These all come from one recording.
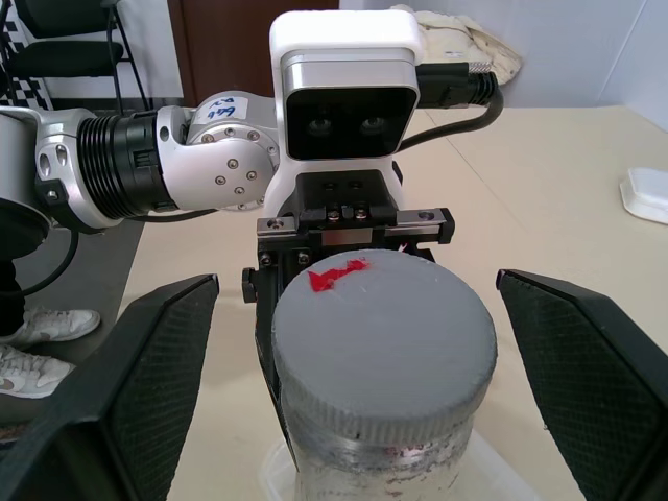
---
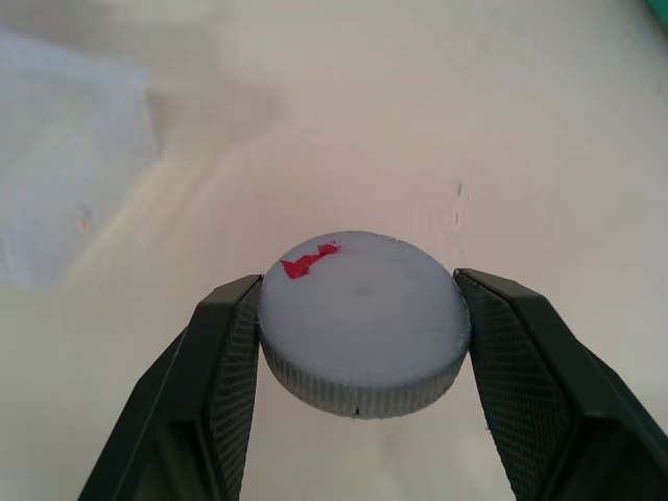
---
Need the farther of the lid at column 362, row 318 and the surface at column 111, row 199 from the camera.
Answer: The surface at column 111, row 199
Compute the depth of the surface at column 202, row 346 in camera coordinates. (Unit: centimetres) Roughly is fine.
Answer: 7 centimeters
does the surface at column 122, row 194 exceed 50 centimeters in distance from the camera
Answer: Nope
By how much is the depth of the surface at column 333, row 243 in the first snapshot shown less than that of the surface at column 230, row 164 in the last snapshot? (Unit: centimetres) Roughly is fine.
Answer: 8 centimeters
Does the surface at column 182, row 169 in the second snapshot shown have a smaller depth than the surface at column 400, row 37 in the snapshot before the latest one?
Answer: Nope
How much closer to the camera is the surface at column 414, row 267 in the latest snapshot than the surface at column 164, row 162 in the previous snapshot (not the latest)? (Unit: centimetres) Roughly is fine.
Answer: 11 centimeters
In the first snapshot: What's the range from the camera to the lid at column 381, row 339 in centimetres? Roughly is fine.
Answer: 9 centimeters
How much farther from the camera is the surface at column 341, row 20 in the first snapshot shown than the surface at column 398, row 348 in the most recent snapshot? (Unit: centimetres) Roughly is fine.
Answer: 4 centimeters
